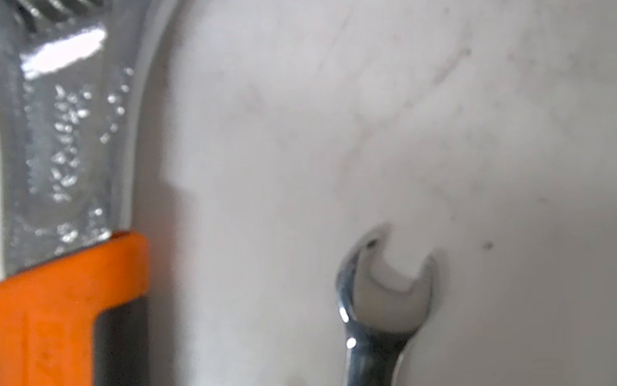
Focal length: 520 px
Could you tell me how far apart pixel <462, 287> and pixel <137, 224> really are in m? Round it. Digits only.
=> 0.05
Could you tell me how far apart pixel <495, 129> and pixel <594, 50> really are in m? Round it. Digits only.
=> 0.02
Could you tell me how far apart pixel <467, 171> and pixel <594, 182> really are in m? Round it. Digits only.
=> 0.02
